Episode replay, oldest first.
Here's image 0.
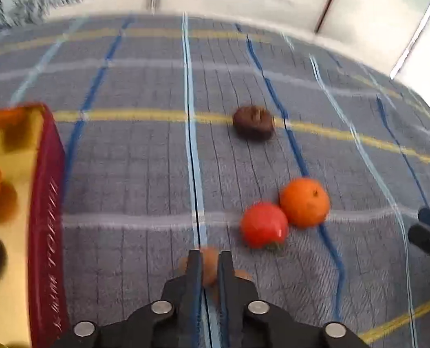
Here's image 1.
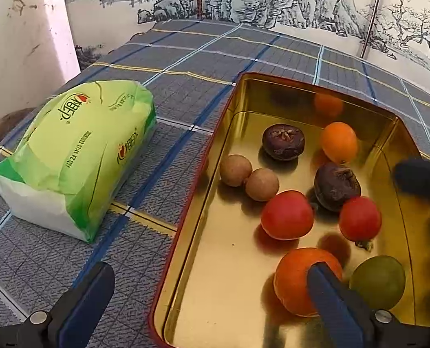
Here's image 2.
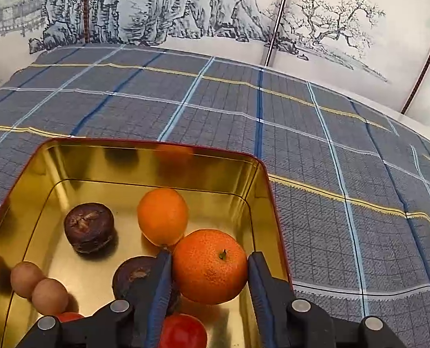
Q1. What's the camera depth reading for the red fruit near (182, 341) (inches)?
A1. It's about 4.1 in away.

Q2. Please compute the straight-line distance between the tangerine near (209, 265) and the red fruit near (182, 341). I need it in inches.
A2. They're about 1.9 in apart.

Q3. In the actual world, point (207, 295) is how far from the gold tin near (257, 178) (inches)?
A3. Best guess: 4.0 in.

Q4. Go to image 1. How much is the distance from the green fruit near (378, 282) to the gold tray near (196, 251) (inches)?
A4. They're about 4.5 in apart.

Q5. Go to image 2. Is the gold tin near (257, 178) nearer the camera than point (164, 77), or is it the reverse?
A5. The gold tin near (257, 178) is in front.

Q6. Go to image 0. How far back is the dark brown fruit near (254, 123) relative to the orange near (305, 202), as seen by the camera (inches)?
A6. by 2.0 in

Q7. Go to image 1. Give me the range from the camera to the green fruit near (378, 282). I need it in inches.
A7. Roughly 4.4 in from the viewpoint.

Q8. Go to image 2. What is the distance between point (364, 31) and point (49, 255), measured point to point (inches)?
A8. approx 31.1 in

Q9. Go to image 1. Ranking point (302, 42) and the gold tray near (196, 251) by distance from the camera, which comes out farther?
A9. The farther one is point (302, 42).

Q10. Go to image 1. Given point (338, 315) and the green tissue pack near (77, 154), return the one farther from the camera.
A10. The green tissue pack near (77, 154) sits farther back.

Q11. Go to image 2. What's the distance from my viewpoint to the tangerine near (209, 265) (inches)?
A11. Depth: 3.9 in.

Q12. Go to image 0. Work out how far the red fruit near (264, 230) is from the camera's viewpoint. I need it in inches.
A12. Roughly 6.0 in.

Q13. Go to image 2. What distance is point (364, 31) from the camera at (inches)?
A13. 20.4 in, roughly.

